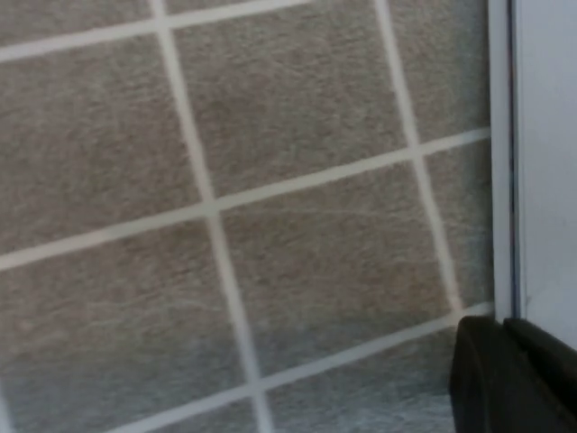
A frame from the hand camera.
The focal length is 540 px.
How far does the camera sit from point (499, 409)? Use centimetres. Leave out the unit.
7.8
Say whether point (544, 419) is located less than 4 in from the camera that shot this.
yes
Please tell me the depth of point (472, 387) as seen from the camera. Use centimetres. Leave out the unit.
9.8
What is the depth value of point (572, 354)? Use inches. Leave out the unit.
3.7
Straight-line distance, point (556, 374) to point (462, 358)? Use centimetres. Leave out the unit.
2.1
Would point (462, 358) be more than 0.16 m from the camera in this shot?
no
